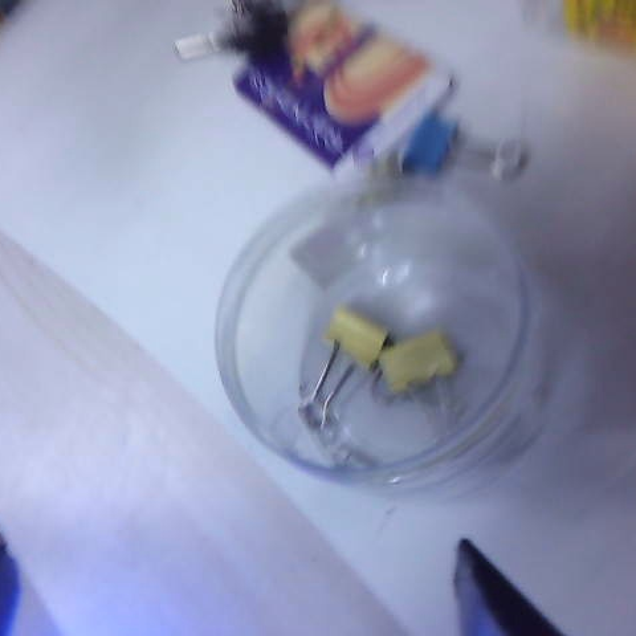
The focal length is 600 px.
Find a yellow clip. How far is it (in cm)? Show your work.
Pixel: (410, 363)
Edges: (383, 373), (451, 348)
Size in pixels = sqrt((451 - 383)**2 + (373 - 348)**2) = 72 px
Physical size ~ 2.7 cm
Depth = focal length * physical size / size in pixels = 600 * 2.7 / 72 = 22.5 cm
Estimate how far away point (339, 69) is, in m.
0.307
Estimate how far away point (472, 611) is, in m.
0.090
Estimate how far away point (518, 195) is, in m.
0.244
